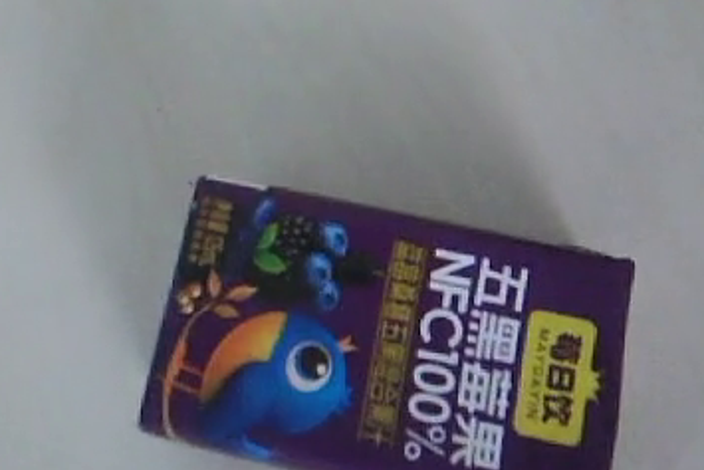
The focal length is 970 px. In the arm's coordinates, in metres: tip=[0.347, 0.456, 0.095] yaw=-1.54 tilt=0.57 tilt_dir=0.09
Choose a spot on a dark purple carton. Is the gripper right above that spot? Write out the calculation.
Dark purple carton: at (423, 359)
Going straight down, the gripper lands at: (350, 417)
Error right in the picture ~ 0.013 m
Error up in the picture ~ 0.010 m
Picture right, in the arm's axes = (cos(yaw), sin(yaw)) = (cos(-1.54), sin(-1.54)) = (0.031, -1.000)
Picture up, in the arm's axes = (-sin(yaw), cos(yaw)) = (1.000, 0.031)
Move = error right * picture right + error up * picture up = 0.013 * (0.031, -1.000) + 0.010 * (1.000, 0.031) = (0.010, -0.013) m
Target = tip + move = (0.347, 0.456) + (0.010, -0.013) = (0.357, 0.443) m
Length of the move = sqrt(0.010**2 + (-0.013)**2) = 0.016 m
Lined up (within 0.02 m)? 0.016 < 0.02, so yes
